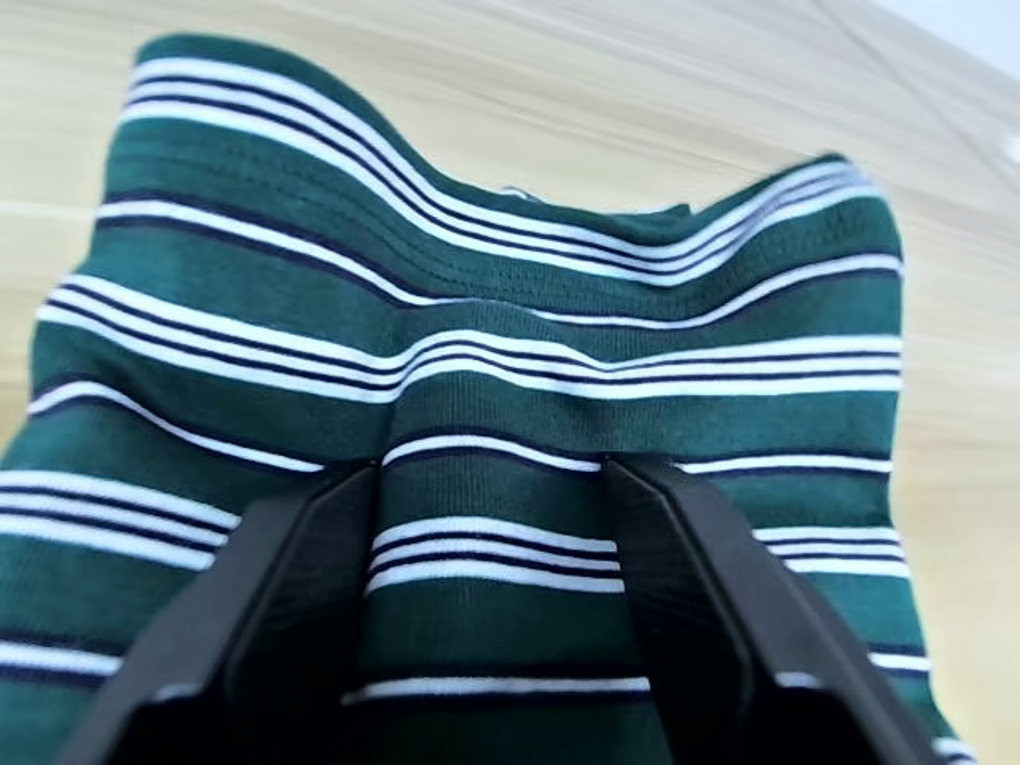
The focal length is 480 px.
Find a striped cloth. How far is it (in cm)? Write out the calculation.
Location: (292, 302)
Opposite edges: (32, 399), (895, 402)
Size in the image = √((895 - 32)² + (402 - 399)²) = 863 px
Actual size ≈ 16.2 cm
Depth = focal length · actual size / size in the image = 480 · 16.2 / 863 = 9.0 cm
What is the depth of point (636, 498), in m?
0.080
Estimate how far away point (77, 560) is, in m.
0.075
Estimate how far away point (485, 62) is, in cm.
19.7
